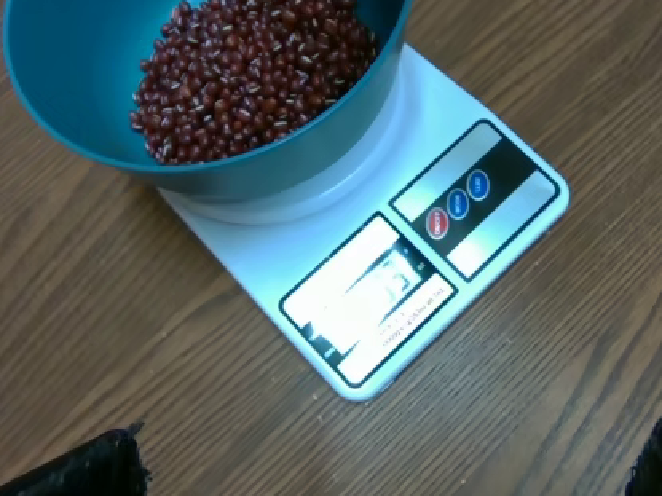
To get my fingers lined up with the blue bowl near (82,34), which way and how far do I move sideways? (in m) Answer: left by 0.144 m
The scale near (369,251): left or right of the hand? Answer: left
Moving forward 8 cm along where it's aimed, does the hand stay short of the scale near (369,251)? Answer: yes
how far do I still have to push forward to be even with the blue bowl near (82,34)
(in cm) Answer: 18.9 cm
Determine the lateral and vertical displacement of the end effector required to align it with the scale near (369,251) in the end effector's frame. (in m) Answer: left by 0.013 m, then down by 0.027 m
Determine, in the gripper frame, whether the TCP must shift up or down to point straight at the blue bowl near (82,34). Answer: up
